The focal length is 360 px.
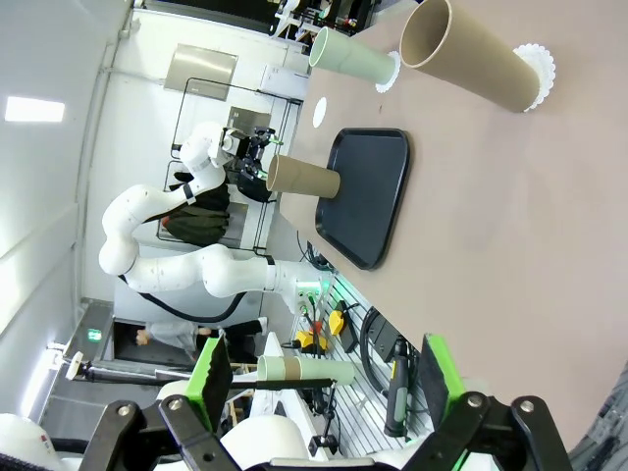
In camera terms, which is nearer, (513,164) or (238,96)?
(513,164)

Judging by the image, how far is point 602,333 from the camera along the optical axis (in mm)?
243

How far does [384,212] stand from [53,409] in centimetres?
353.7

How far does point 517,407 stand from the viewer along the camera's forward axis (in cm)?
8.9

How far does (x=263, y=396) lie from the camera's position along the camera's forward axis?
1.41m

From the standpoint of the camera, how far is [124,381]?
25.45 inches

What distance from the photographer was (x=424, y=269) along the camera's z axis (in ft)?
1.67

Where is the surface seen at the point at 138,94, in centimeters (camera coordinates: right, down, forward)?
(-217.2, -187.5, 373.8)

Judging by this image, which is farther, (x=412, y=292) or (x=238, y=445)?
(x=412, y=292)

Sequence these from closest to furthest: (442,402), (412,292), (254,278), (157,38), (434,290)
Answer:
1. (442,402)
2. (434,290)
3. (412,292)
4. (254,278)
5. (157,38)

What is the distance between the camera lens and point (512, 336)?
1.133 feet

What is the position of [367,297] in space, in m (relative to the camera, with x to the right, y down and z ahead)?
(0.096, 0.093, 0.647)

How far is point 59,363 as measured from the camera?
3.06 meters

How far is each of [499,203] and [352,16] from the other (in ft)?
10.58

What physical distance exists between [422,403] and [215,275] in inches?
26.50

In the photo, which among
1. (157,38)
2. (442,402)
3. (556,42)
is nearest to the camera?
(442,402)

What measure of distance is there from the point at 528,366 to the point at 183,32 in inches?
187.03

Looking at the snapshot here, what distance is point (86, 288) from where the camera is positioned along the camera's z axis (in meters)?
4.23

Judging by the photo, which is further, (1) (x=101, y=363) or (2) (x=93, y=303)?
(2) (x=93, y=303)

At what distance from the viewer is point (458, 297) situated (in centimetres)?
43.6

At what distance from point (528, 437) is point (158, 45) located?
15.795 ft

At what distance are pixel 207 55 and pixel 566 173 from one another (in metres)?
4.50

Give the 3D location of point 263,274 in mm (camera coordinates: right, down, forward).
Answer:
(-162, 85, 1107)
